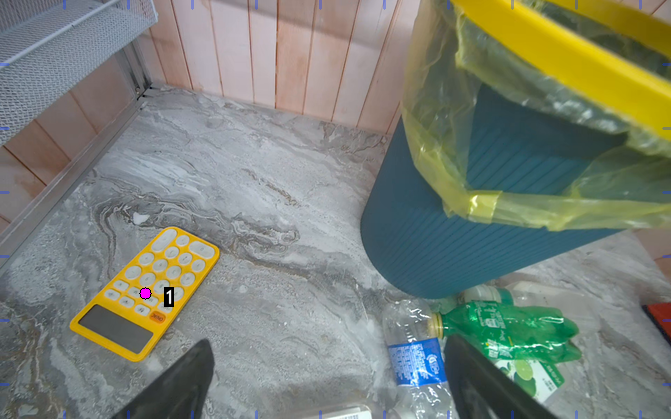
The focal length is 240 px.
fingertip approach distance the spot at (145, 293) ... 14.8 centimeters.
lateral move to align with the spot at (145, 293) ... 21.1 centimeters left.
